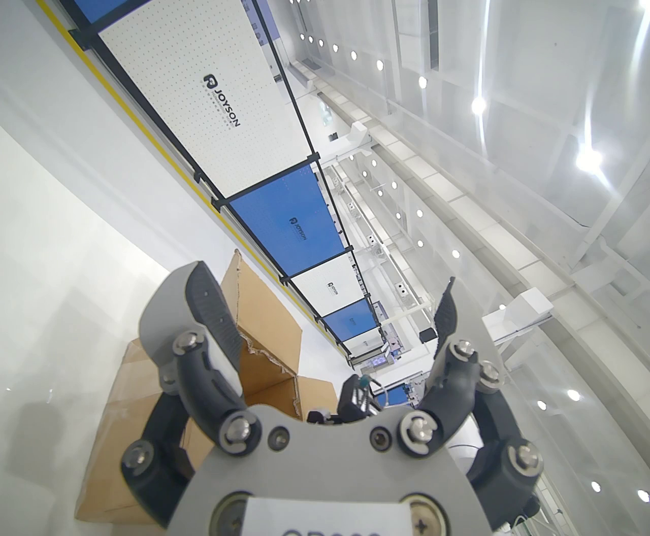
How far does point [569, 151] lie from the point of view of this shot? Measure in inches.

~212.9 in.

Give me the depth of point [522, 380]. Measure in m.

~7.745 m.

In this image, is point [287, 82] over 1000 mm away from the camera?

Yes.

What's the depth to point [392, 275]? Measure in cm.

~967.3 cm.

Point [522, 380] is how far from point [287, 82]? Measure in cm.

~1035.2 cm.

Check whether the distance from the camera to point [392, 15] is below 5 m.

No.

